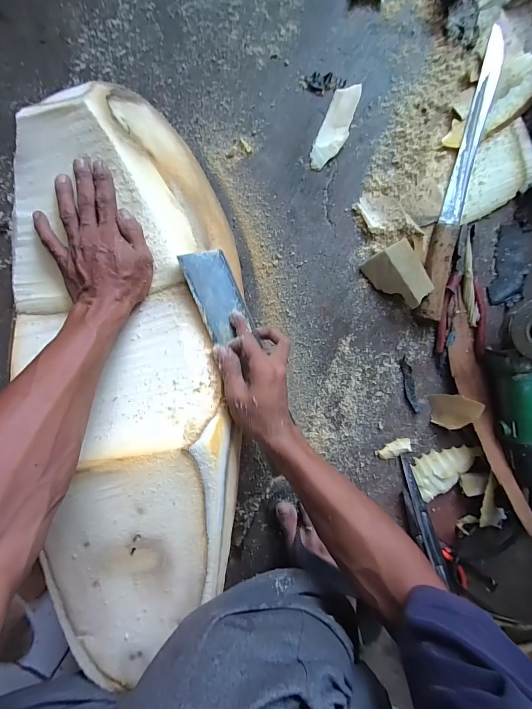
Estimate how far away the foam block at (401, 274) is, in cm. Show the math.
Edge pixels: (381, 251), (418, 307)
Physical size ≈ 10.2 cm
Apparent size = √((418 - 381)² + (307 - 251)²) = 67 px
Focal length ≈ 320 px
Distance = focal length × physical size / apparent size = 320 × 10.2 / 67 = 48.7 cm
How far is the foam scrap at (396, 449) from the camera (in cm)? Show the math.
Edge pixels: (376, 455), (410, 441)
Physical size ≈ 6.0 cm
Apparent size = √((410 - 376)² + (455 - 441)²) = 37 px
Distance = focal length × physical size / apparent size = 320 × 6.0 / 37 = 51.9 cm
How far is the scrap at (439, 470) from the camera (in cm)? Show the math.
Edge pixels: (414, 478), (476, 455)
Physical size ≈ 10.3 cm
Apparent size = √((476 - 414)² + (478 - 455)²) = 66 px
Distance = focal length × physical size / apparent size = 320 × 10.3 / 66 = 49.9 cm
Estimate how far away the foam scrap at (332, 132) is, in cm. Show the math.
Edge pixels: (353, 84), (317, 170)
Physical size ≈ 14.5 cm
Apparent size = √((353 - 317)² + (170 - 84)²) = 93 px
Distance = focal length × physical size / apparent size = 320 × 14.5 / 93 = 49.9 cm
